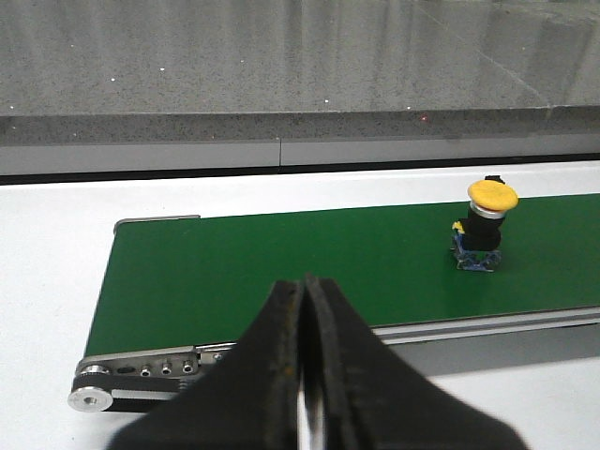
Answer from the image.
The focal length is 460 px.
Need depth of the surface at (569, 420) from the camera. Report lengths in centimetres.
36.5
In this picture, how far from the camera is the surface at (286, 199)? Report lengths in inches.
23.5
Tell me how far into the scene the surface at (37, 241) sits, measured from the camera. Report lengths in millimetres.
511
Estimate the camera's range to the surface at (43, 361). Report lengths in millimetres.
391
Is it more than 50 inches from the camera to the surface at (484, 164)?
No.
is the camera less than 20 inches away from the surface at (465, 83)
No.
